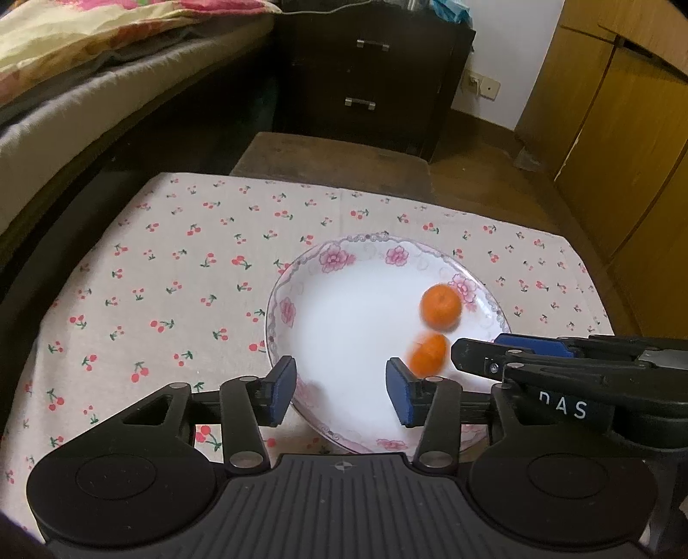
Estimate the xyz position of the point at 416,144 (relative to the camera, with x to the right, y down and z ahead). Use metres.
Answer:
(0.245, -0.484, 0.972)

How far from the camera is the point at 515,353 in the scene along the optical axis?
137mm

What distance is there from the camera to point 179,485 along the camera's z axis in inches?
1.95

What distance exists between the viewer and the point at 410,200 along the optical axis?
0.369 meters

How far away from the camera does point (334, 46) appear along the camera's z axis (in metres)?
0.726

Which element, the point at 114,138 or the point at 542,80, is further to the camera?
the point at 542,80

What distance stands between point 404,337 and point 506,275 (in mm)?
161

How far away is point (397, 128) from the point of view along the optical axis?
36.65 inches

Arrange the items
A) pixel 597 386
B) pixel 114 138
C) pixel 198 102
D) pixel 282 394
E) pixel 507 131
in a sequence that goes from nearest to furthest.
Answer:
pixel 597 386
pixel 282 394
pixel 114 138
pixel 198 102
pixel 507 131

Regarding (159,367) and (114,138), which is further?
(114,138)

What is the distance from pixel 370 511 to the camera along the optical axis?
4.6cm

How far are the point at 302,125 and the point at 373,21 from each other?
41.1 centimetres

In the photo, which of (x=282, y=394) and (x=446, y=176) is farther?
(x=446, y=176)

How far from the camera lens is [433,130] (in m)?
0.920

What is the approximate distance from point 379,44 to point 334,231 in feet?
2.498

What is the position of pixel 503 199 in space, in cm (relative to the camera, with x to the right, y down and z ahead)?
(55.5, -31.5, 98.6)

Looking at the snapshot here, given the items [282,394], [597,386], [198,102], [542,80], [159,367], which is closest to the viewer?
[597,386]

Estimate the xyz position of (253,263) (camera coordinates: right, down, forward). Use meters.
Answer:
(-0.079, -0.024, 0.277)

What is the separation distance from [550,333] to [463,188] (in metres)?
0.814

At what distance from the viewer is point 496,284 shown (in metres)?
0.311

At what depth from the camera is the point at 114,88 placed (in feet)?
0.719

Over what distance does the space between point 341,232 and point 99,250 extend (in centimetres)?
24.7

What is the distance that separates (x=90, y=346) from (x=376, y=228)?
290mm
